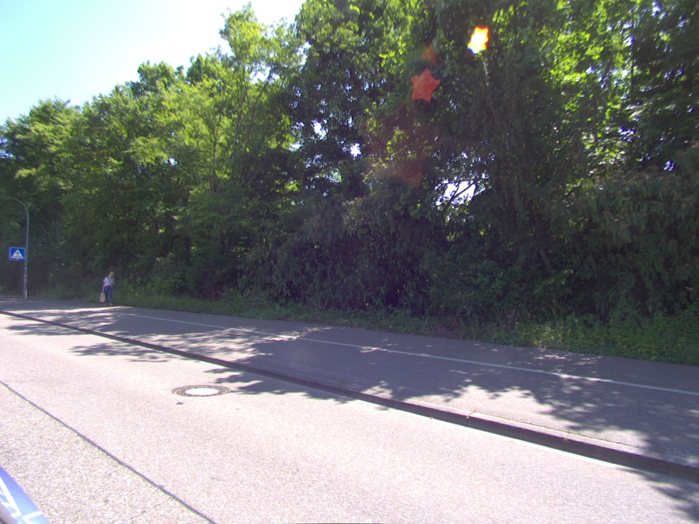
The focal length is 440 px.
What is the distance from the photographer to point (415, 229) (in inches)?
469

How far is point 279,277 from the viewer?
14.9m

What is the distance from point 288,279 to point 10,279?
3443 centimetres

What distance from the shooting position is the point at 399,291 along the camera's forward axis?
1494cm

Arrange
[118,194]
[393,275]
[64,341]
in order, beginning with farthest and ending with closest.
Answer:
[118,194] → [393,275] → [64,341]

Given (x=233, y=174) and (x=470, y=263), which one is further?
(x=233, y=174)

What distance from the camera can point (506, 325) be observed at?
9818 millimetres

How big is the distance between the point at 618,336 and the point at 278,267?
11.5 metres

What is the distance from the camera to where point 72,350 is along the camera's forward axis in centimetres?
932

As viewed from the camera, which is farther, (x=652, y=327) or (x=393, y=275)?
(x=393, y=275)

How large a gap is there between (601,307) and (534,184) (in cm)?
304

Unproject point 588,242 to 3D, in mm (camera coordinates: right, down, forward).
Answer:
(5746, -462, 10569)

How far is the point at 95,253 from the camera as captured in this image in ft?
81.1

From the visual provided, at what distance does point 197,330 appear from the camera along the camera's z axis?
1219 cm

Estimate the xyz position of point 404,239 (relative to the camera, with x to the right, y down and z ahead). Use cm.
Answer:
(152, -61, 1202)

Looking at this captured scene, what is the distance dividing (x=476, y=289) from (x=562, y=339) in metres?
2.25

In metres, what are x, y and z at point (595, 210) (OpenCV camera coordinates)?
(4.65, -0.95, 8.31)

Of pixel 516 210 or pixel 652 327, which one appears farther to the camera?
pixel 516 210

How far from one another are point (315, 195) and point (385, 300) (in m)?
6.28

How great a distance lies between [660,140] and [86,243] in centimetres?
2767

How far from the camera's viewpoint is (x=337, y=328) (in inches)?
468

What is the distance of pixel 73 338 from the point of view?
37.0 feet

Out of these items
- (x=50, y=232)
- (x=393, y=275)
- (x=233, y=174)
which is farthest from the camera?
(x=50, y=232)
